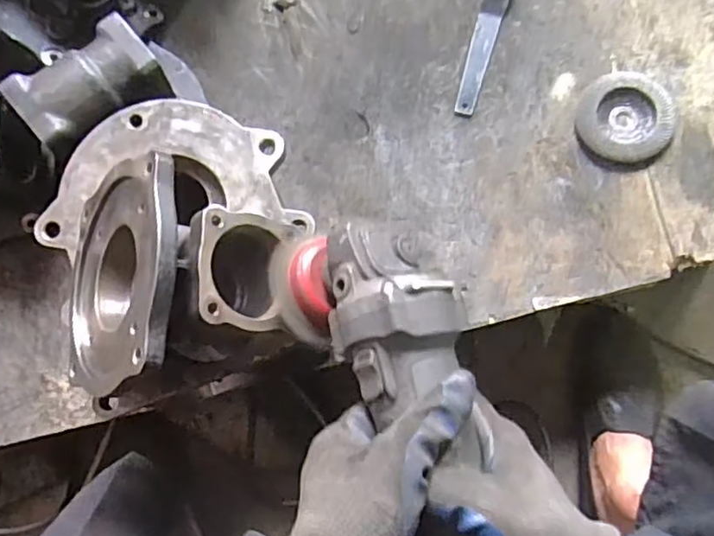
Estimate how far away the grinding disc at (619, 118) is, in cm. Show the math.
Endpoints: (574, 118), (677, 118)
Actual size ≈ 10.5 cm
Size in the image = 677 - 574 = 103 px
Focal length ≈ 640 px
Depth = focal length * actual size / size in the image = 640 * 10.5 / 103 = 65.2 cm
